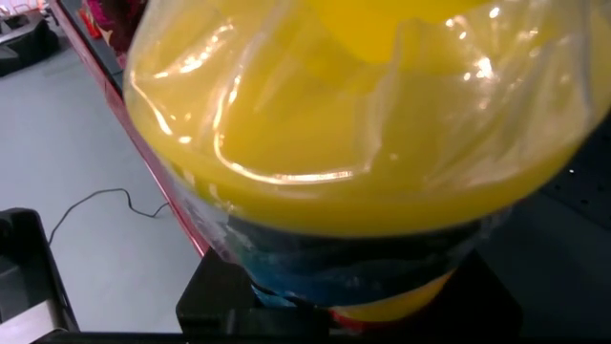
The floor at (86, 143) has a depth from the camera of 171.1 centimeters.
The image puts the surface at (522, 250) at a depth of 27.6 centimeters.
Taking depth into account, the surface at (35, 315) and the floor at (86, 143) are 153.7 centimeters apart.
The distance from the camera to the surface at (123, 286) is 122.6 centimeters.
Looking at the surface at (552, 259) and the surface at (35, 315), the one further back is the surface at (35, 315).
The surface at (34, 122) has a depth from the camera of 186.6 centimeters.
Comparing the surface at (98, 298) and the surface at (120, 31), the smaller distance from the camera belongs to the surface at (120, 31).
